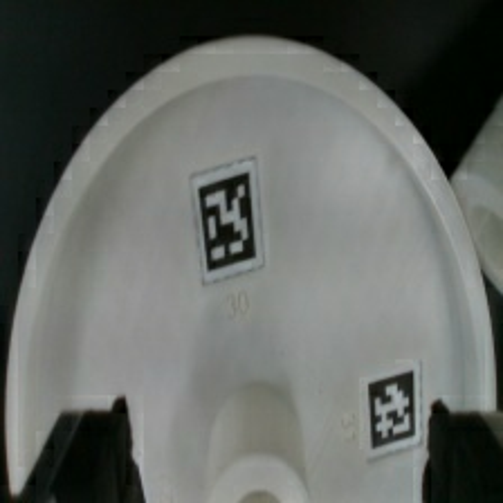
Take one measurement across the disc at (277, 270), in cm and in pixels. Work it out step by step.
True size: about 16.5 cm
Edges: (28, 270), (477, 270)
Size in the image = 477 - 28 = 449 px
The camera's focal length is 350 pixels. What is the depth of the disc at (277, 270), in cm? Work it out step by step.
Depth = focal length * true size / size in the image = 350 * 16.5 / 449 = 12.9 cm
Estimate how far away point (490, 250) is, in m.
0.134
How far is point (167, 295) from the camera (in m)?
0.142
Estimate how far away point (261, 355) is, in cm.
15.0
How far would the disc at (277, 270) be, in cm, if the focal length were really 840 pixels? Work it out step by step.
Depth = focal length * true size / size in the image = 840 * 16.5 / 449 = 30.9 cm
